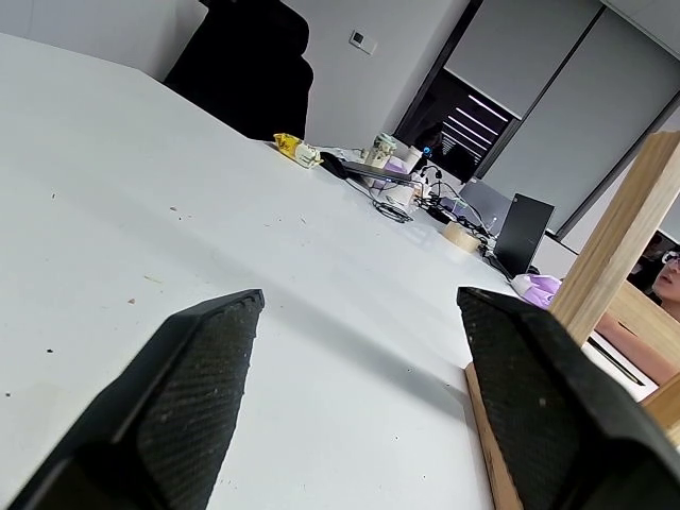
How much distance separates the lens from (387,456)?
18.0 cm

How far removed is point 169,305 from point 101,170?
0.162 meters

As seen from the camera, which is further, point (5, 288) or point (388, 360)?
point (388, 360)

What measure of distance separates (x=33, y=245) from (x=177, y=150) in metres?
0.260

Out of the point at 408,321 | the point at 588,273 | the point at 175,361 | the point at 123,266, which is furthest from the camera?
the point at 408,321

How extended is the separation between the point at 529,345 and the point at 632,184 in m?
0.247

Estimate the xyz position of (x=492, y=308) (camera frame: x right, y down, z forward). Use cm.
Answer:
(3.4, 0.8, 7.9)

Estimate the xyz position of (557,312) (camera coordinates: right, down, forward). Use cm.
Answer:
(15.7, 2.8, 24.8)

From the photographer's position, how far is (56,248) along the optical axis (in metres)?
0.177

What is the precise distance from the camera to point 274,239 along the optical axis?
0.329m

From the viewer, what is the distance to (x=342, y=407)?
0.192 metres

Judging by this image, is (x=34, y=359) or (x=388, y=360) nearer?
(x=34, y=359)

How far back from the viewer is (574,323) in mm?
231

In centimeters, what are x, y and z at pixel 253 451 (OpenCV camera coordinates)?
(-4.4, 7.7, 14.3)

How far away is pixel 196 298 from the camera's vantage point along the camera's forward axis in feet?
0.665

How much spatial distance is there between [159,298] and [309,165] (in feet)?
1.853

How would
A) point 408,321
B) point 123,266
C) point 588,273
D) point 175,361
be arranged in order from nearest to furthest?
point 175,361 < point 123,266 < point 588,273 < point 408,321

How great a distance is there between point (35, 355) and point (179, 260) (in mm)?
103

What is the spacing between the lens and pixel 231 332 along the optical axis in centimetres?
7.9

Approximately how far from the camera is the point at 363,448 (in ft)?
0.577

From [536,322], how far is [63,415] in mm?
158

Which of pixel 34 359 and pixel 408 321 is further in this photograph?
pixel 408 321

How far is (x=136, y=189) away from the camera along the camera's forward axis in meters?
0.267
